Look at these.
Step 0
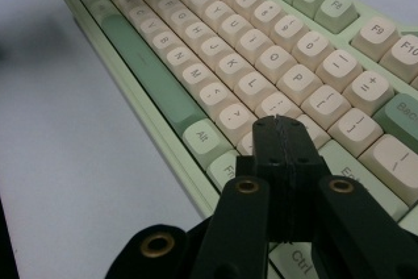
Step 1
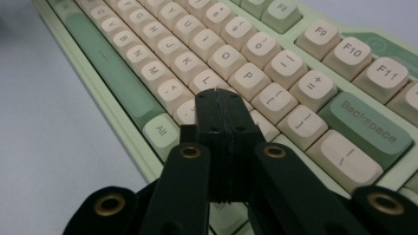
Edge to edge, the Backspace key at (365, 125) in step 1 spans 18 mm.
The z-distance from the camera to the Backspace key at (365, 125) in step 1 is 116 mm.
